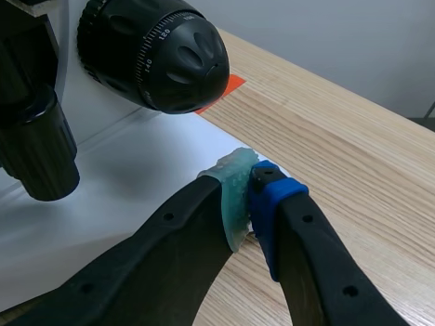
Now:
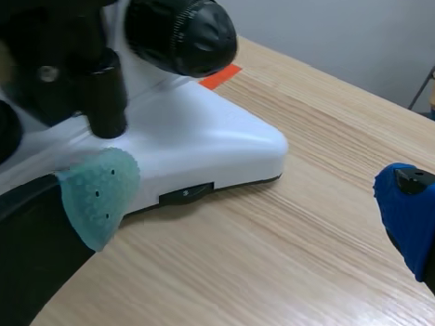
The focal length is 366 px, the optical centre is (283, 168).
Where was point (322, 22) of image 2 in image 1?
[339, 20]
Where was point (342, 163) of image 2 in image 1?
[359, 203]
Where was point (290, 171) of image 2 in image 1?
hidden
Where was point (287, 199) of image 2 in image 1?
hidden
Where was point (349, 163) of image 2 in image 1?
[368, 204]
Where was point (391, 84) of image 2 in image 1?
[410, 87]
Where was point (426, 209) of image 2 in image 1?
on the gripper
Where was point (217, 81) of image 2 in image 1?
hidden
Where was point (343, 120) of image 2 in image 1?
[361, 146]
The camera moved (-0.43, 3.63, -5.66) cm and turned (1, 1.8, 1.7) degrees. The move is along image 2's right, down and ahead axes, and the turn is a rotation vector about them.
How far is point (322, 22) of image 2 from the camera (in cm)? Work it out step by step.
In image 1: (339, 20)
Lens distortion: small
Without the rotation = (339, 20) rotated by (-1, -1.8, -1.7) degrees = (323, 27)
Disparity in y = 27 - 22 = 5 px, too small to triangulate
Depth by eye ~ 127.7 cm
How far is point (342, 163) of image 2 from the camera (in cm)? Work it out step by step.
In image 1: (359, 203)
Lens distortion: small
Without the rotation = (359, 203) rotated by (-1, -1.8, -1.7) degrees = (348, 207)
Disparity in y = 207 - 163 = 44 px
Pixels from centre = 207 - 168 = 39 px
Depth = (focal length * move down - pixels from centre * move ahead) / disparity = (366 * 3.63 - 39 * (-5.66)) / 44 = (1328.58 - (-220.74)) / 44 = 1549.32 / 44 = 35.2 cm
